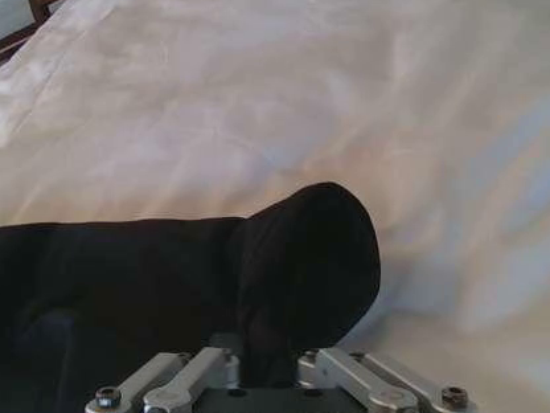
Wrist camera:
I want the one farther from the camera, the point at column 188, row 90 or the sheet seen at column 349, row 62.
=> The point at column 188, row 90.
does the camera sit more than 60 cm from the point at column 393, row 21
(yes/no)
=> No.
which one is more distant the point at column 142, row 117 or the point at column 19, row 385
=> The point at column 142, row 117.
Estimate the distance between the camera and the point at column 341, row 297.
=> 21.7 cm.
